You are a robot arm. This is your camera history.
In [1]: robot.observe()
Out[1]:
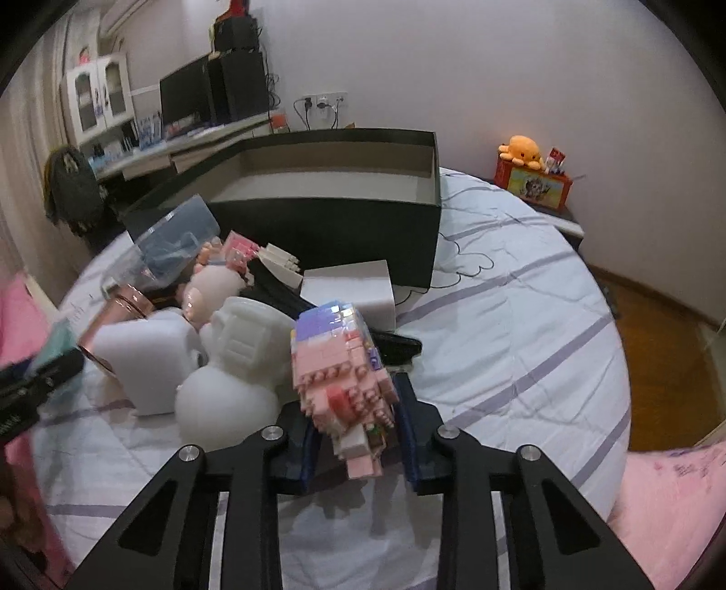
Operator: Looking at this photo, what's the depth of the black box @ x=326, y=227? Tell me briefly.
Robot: Approximately 15.8 cm.
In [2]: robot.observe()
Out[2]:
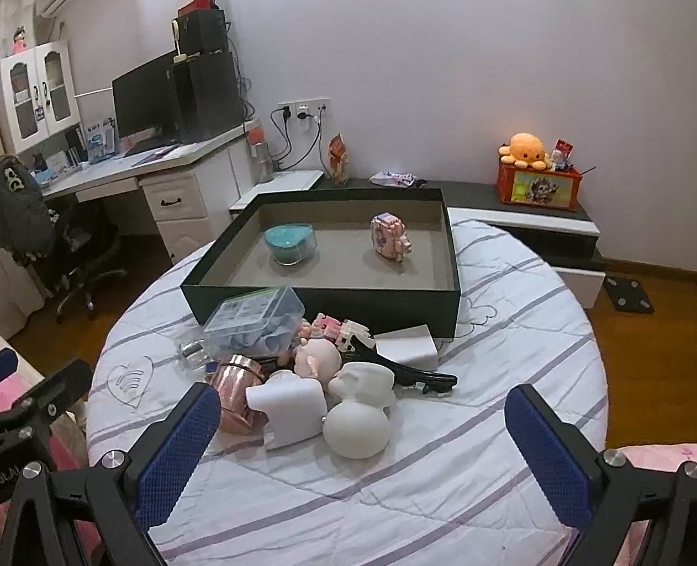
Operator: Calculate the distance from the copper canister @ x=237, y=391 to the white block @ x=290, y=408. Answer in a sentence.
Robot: The distance is about 4.7 cm.
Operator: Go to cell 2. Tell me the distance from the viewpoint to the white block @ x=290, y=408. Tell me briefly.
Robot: Approximately 22.4 cm.
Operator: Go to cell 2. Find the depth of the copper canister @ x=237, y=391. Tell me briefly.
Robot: 24.0 cm from the camera.
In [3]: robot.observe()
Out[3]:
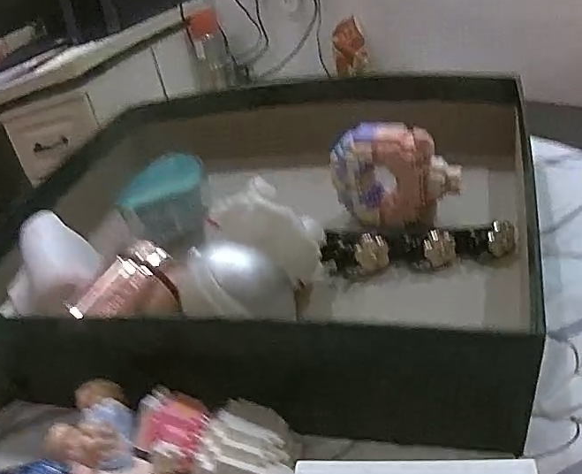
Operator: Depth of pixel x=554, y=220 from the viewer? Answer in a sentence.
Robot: The camera is 26.2 cm from pixel x=554, y=220.
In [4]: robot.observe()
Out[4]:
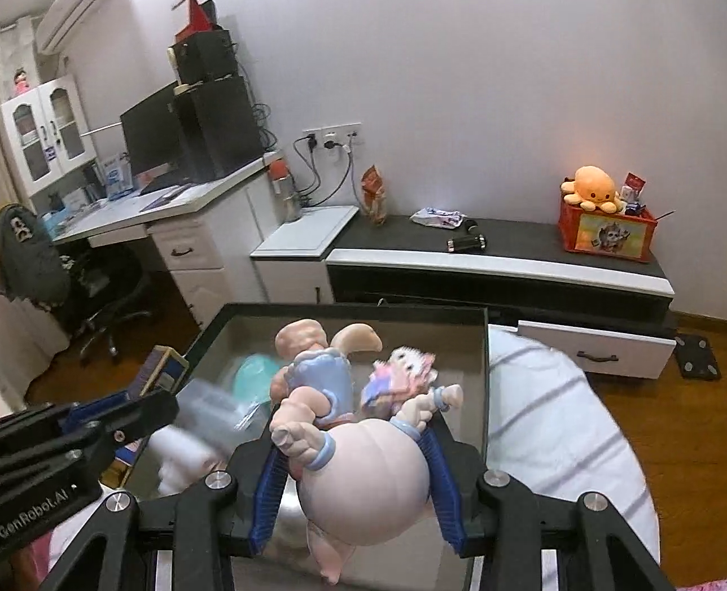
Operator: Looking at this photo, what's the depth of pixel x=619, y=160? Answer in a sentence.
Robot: Pixel x=619, y=160 sits about 92.1 cm away.
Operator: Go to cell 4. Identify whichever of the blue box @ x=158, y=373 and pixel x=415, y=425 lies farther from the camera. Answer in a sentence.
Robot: The blue box @ x=158, y=373 is the more distant one.
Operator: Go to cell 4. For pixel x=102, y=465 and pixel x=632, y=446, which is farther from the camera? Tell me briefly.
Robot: Farther: pixel x=632, y=446
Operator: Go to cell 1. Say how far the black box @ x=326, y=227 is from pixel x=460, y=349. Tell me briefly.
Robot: Best guess: 10.1 cm.
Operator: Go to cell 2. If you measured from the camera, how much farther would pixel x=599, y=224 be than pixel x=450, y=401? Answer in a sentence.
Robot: Pixel x=599, y=224 is farther by 106.6 cm.
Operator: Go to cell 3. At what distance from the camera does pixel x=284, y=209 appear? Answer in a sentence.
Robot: Its depth is about 22.7 cm.
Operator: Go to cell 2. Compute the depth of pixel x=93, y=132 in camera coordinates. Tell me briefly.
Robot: Estimated at 163.5 cm.
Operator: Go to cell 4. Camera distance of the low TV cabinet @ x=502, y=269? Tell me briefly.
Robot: 96.1 cm or so.
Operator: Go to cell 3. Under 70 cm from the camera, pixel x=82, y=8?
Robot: no
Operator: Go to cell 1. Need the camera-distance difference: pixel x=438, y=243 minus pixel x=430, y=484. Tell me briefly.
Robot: Something like 14.1 cm.
